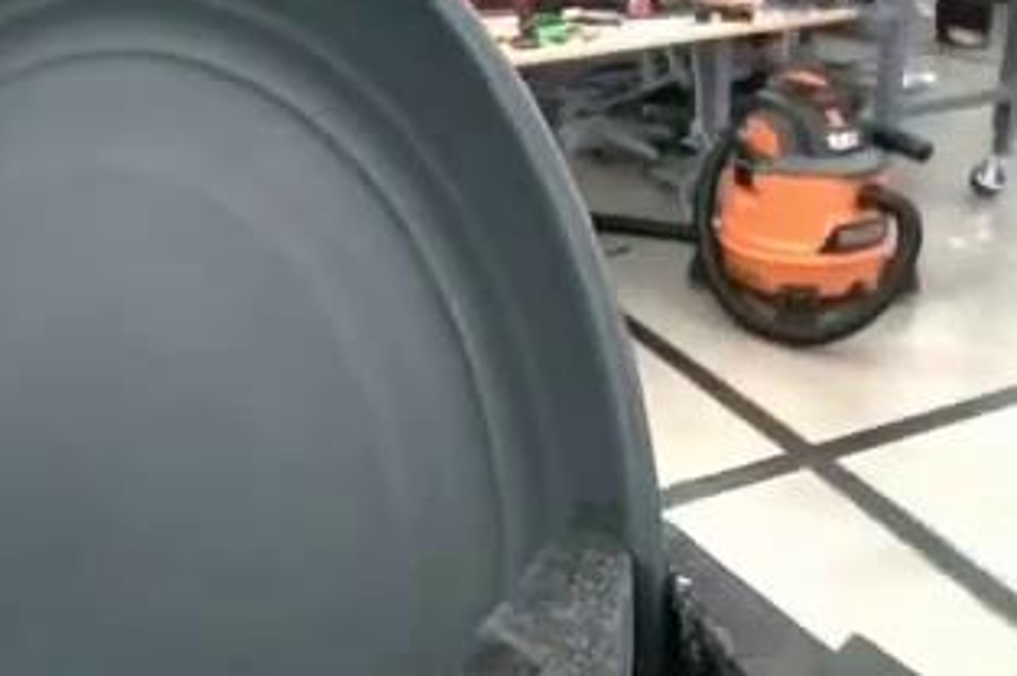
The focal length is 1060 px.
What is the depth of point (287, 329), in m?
0.144
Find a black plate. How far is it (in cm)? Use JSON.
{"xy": [92, 407], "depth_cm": 15.1}
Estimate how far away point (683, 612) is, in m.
0.083
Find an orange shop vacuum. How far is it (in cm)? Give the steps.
Location: (807, 235)
Endpoints: (719, 300), (860, 93)
Span in the image = √((860 - 719)² + (300 - 93)²) = 250 px
Real span ≈ 67.5 cm
Distance = focal length × real span / span in the image = 1060 × 67.5 / 250 = 286.2 cm
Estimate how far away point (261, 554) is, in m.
0.143
